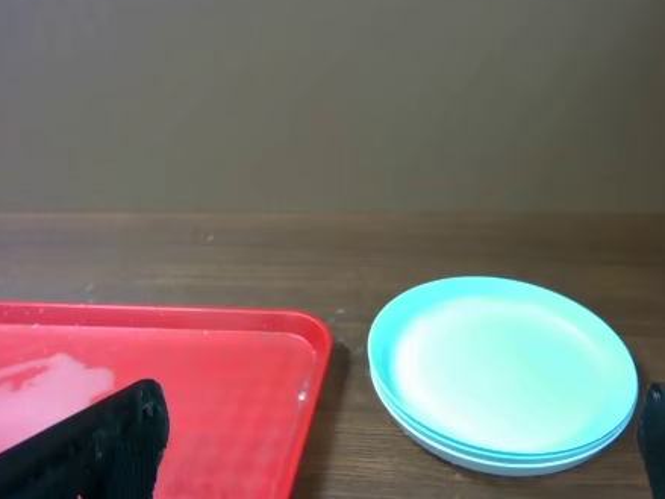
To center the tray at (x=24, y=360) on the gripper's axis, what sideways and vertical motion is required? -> Left by 11.7 inches, down by 7.2 inches
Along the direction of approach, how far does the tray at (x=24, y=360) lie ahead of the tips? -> 9.0 inches
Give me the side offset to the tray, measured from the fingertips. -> Left by 11.7 inches
